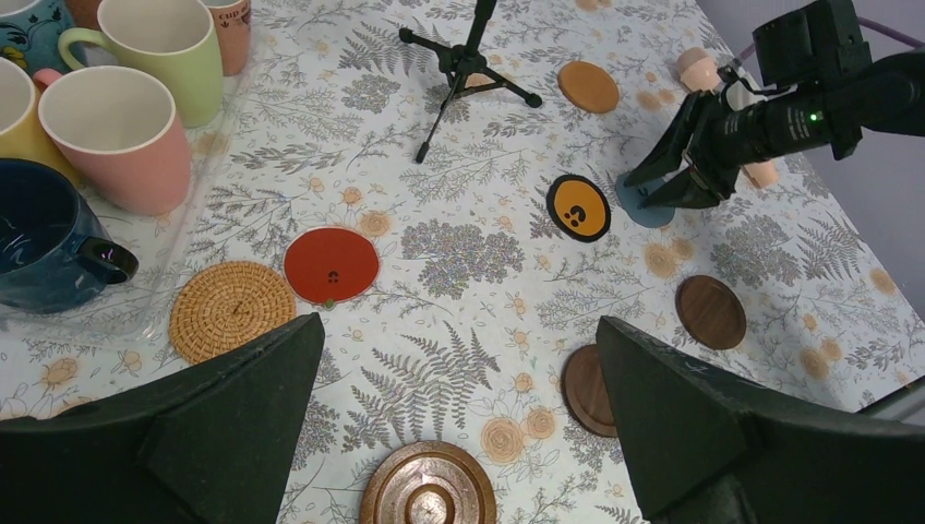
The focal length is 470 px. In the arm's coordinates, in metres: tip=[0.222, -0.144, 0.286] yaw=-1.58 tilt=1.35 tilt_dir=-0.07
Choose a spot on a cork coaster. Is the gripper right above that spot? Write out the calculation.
Cork coaster: at (231, 310)
Going straight down, the gripper lands at: (371, 436)
Error right in the picture ~ -0.128 m
Error up in the picture ~ 0.095 m
Picture right, in the arm's axes = (cos(yaw), sin(yaw)) = (cos(-1.58), sin(-1.58)) = (-0.009, -1.000)
Picture up, in the arm's axes = (-sin(yaw), cos(yaw)) = (1.000, -0.009)
Move = error right * picture right + error up * picture up = -0.128 * (-0.009, -1.000) + 0.095 * (1.000, -0.009) = (0.096, 0.127) m
Goal = tip + move = (0.222, -0.144) + (0.096, 0.127) = (0.318, -0.017) m
Length of the move = sqrt(0.096**2 + 0.127**2) = 0.159 m
Lined up (within 0.02 m)? 0.159 >= 0.02, so no
